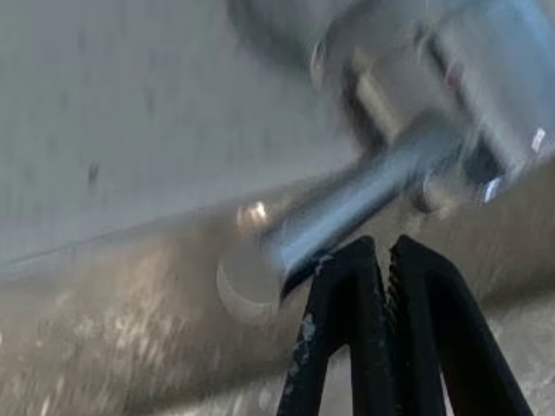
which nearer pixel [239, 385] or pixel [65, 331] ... pixel [65, 331]
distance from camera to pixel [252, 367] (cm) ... 43.7
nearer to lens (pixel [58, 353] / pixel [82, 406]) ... pixel [58, 353]
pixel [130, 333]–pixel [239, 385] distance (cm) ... 13.0
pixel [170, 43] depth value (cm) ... 27.7
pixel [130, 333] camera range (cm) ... 33.3
